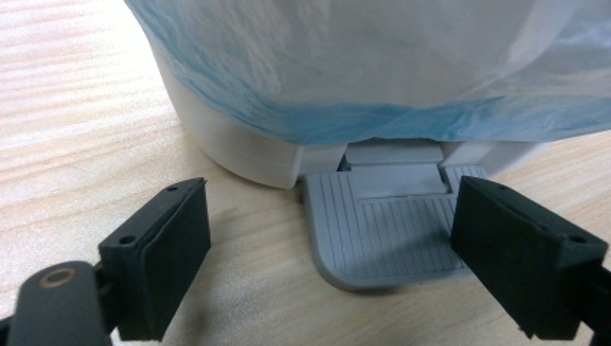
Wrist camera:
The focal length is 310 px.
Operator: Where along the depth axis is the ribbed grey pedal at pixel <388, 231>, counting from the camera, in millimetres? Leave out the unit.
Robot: 94
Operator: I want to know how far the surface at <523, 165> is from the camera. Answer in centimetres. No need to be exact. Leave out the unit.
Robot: 14
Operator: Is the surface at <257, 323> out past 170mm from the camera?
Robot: no
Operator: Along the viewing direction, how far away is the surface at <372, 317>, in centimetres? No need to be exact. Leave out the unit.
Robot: 10
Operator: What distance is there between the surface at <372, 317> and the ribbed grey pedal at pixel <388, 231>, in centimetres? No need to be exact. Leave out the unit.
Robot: 3
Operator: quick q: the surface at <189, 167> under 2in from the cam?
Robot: no
